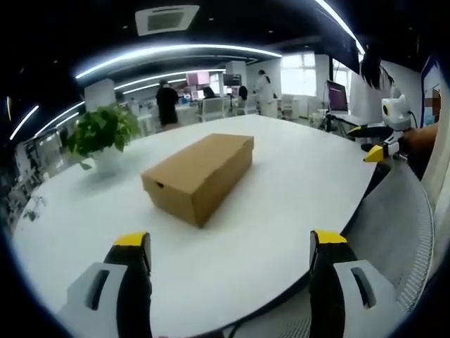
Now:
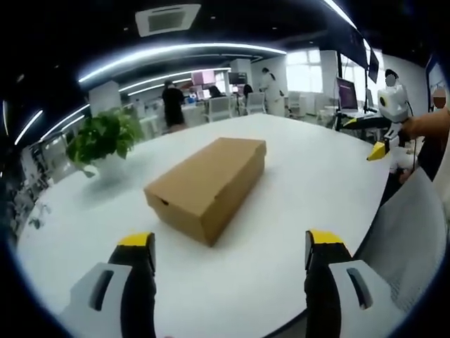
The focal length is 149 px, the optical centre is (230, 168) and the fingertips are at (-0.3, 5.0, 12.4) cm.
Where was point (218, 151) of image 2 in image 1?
[209, 144]
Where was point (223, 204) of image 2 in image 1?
[212, 187]
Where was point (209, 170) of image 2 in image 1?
[201, 159]
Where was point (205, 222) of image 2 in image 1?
[196, 201]
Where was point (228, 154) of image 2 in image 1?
[218, 146]
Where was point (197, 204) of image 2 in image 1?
[188, 185]
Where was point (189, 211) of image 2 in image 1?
[181, 190]
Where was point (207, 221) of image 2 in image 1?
[198, 200]
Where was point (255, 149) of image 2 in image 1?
[243, 143]
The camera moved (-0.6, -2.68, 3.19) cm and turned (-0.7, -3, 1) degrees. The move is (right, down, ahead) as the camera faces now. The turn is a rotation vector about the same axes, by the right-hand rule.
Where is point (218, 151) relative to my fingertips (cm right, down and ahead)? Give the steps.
Same point in image 1: (209, 144)
Lens distortion: small
With the camera's turn undone = (209, 144) rotated by (0.7, 3, -1) degrees = (216, 143)
Disparity in y = 143 − 151 = -8 px, too small to triangulate
Estimated depth ≈ 37.4 cm
Right of the camera ≈ -3.1 cm
Down from the camera ≈ -4.1 cm
From the fingertips = (right, down, depth) − fingertips = (-3.1, -4.1, 37.4) − (-0.3, 5.0, 12.4) = (-2.8, -9.1, 25.0) cm
Between the fingers? no
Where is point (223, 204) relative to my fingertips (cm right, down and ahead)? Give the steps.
Same point in image 1: (212, 187)
Lens distortion: small
With the camera's turn undone = (212, 187) rotated by (0.7, 3, -1) degrees = (220, 185)
Disparity in y = 185 − 204 = -19 px
Pixels from centre = 185 − 168 = 17 px
Depth = (focal length × move down − pixels from centre × move ahead) / disparity = (149 × (-2.68) − 17 × 3.19) / (-19) = (-399.32 − 54.23) / (-19) = -453.55 / (-19) = 23.9 cm
Right of the camera ≈ -1.2 cm
Down from the camera ≈ 5.9 cm
From the fingertips = (right, down, depth) − fingertips = (-1.2, 5.9, 23.9) − (-0.3, 5.0, 12.4) = (-0.9, 0.9, 11.5) cm
Between the fingers? no
